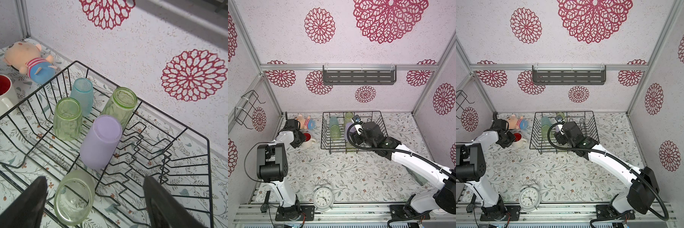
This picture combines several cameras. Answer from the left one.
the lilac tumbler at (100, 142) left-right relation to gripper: right
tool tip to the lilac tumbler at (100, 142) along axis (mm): 125
